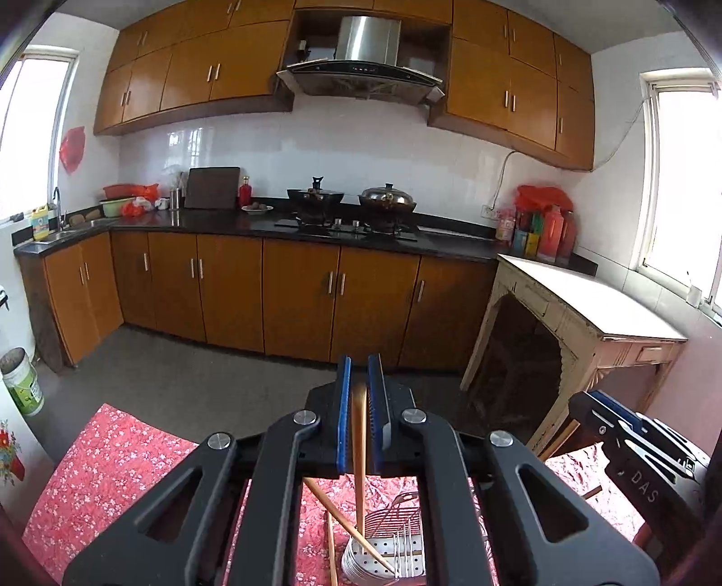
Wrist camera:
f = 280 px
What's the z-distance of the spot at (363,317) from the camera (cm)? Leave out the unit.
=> 137.1
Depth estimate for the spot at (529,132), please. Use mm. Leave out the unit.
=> 1161
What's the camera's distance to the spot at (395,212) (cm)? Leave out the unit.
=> 138.0
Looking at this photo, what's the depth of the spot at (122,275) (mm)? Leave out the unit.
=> 1283
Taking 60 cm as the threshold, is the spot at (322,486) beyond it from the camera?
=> no
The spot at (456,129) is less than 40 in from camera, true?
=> no
